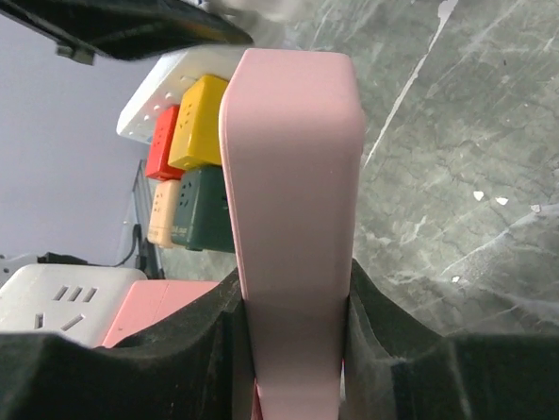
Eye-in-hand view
the spot at 130,136 vs the spot at 462,228 closest	The spot at 462,228
estimated 3D distance, the strip at 293,170 to the spot at 320,310	4.3 centimeters
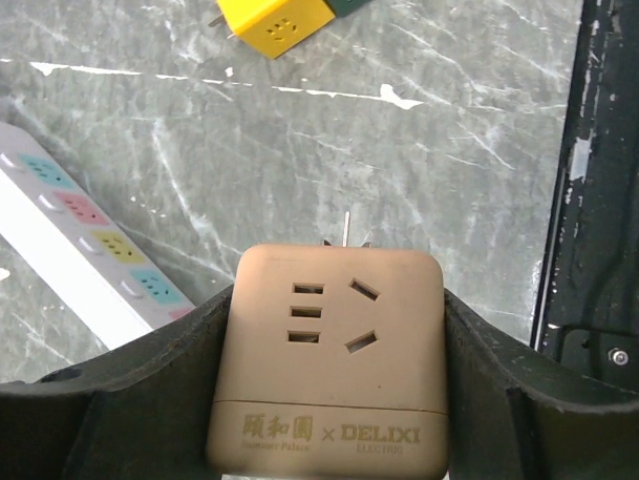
the tan socket cube at 327,376 vs the white power strip at 73,212 closest	The tan socket cube
estimated 3D distance, the tan socket cube at 327,376 to the white power strip at 73,212	29.8 centimeters
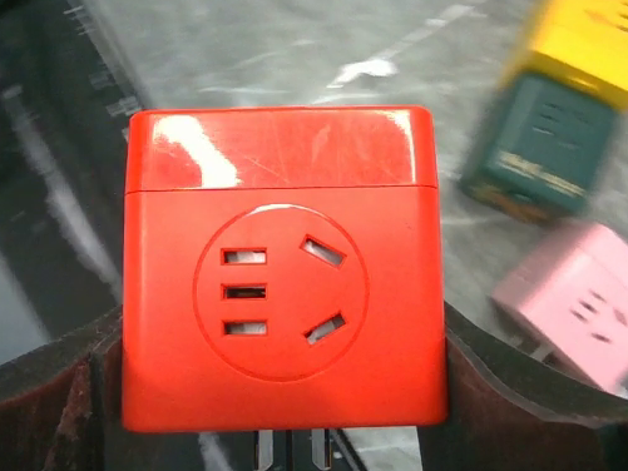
the spot at 129,308 vs the spot at 544,355 closest	The spot at 129,308
estimated 3D distance, the red plug cube at 280,262 to the spot at 497,305	25.3 centimeters
